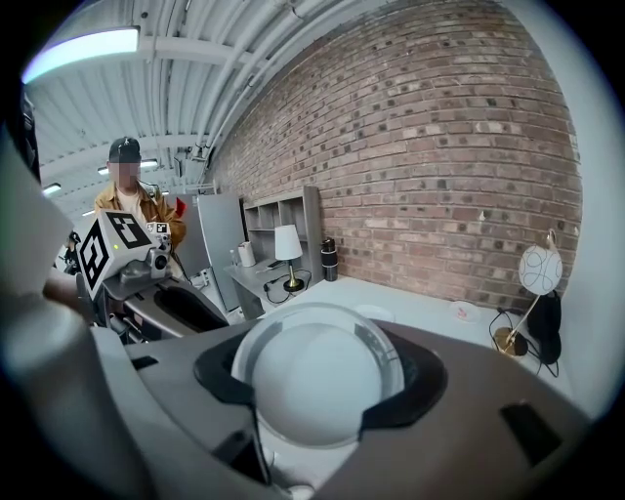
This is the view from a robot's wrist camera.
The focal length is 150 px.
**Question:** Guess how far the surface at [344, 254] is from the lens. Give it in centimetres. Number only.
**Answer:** 91.6

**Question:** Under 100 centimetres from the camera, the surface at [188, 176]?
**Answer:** No

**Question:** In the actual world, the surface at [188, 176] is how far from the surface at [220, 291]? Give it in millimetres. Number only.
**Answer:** 3310

